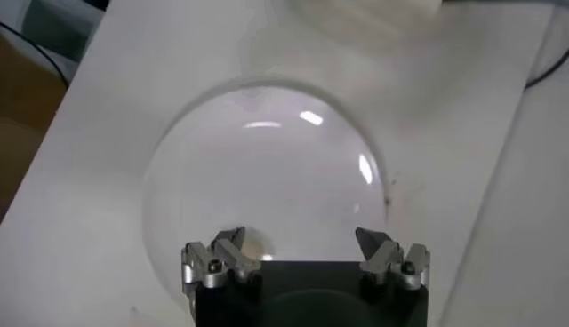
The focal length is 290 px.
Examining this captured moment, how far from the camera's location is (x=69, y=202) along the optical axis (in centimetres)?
35.9

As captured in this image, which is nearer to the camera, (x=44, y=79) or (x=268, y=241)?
(x=268, y=241)

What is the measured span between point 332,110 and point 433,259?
0.27 meters

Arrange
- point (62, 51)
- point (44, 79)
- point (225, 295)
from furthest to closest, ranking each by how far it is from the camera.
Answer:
1. point (44, 79)
2. point (62, 51)
3. point (225, 295)

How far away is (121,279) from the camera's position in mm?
369

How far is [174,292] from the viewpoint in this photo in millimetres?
376

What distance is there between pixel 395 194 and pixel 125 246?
37.3cm

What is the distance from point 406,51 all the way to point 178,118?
33.8 cm

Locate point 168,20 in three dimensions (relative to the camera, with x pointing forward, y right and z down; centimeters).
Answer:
(37.9, -15.6, -18.8)

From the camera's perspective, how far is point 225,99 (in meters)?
0.37

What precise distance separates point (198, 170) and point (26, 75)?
3.432 ft

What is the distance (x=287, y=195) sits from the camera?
39.8 cm

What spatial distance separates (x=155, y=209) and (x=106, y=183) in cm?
7.1

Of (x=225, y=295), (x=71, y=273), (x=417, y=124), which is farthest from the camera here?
(x=417, y=124)

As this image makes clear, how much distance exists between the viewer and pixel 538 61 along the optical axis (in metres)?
0.46

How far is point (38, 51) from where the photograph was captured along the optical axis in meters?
0.81

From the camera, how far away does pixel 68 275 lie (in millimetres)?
360

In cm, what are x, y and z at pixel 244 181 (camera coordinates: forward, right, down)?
(38.8, -5.8, 2.3)

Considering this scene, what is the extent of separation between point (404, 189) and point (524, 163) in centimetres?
18.0

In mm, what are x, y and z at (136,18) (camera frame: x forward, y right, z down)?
(373, -196, -189)

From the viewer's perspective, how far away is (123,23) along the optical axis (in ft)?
1.21

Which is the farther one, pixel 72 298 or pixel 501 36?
pixel 501 36

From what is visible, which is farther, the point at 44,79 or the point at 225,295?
the point at 44,79
